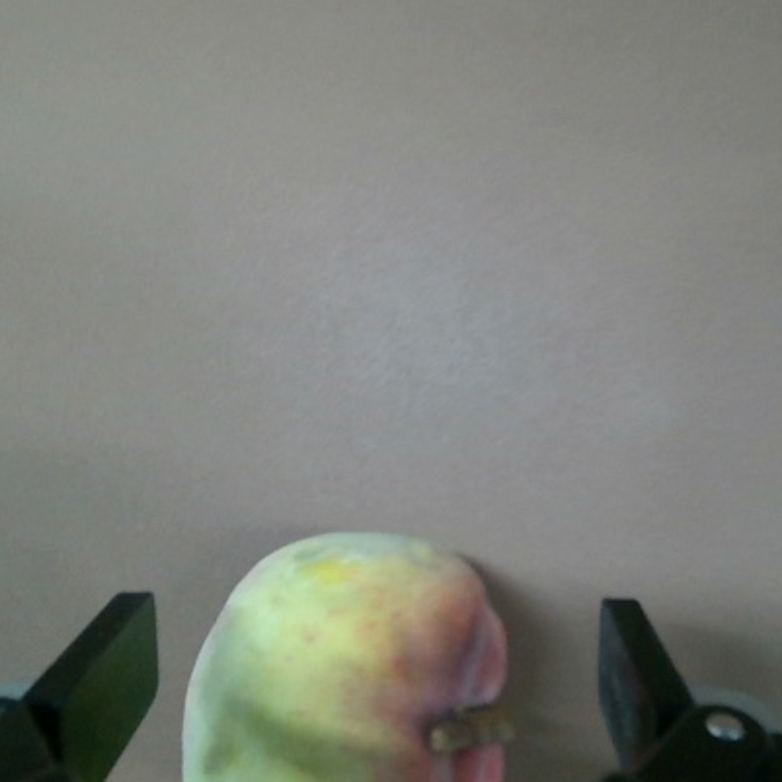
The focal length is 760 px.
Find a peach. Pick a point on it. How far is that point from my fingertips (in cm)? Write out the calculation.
Where the fingertips would meet: at (384, 615), depth ~ 16.4 cm
Peach: at (353, 638), depth ~ 15.3 cm
Ahead = object depth - fingertip depth = 15.3 - 16.4 = -1.1 cm
Right of the fingertips ~ -0.6 cm
Down from the fingertips ~ 0.1 cm
Total distance = sqrt(ahead**2 + right**2 + down**2) = sqrt((-1.1)**2 + (-0.6)**2 + 0.1**2) = 1.3 cm
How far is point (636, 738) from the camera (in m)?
0.120
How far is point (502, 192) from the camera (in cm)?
23.8
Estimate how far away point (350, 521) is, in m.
0.227
